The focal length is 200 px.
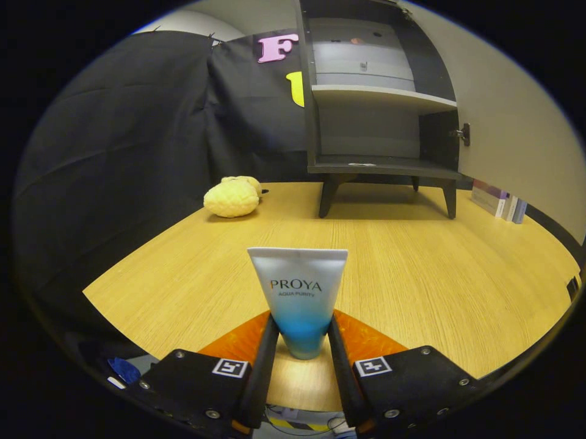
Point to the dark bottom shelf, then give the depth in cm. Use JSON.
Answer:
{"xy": [383, 164], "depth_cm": 37.3}

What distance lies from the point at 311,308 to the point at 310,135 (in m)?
0.35

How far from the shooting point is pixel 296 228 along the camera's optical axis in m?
0.38

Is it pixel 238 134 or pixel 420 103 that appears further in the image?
pixel 238 134

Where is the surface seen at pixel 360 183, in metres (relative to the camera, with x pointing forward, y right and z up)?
(0.645, 0.228, 0.141)

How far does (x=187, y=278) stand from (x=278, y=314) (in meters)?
0.21

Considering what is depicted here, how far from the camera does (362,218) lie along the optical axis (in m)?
0.40

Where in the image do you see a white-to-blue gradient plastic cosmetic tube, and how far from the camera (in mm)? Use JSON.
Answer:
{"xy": [300, 299], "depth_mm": 97}

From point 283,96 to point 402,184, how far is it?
0.68 metres

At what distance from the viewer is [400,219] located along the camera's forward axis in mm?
380

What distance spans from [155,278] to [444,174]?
57.4 cm

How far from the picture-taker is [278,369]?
12.1cm

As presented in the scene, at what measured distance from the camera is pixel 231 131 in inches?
33.98

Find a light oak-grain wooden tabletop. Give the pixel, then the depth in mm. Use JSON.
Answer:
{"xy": [428, 274], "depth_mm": 211}

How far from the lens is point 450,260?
0.747ft

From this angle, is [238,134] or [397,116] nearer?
[397,116]

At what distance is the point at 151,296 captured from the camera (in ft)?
0.69

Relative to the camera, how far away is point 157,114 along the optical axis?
628 millimetres

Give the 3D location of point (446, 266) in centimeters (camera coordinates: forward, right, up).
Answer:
(21.8, 22.0, -7.5)

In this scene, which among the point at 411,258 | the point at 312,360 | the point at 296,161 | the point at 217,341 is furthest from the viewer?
the point at 296,161
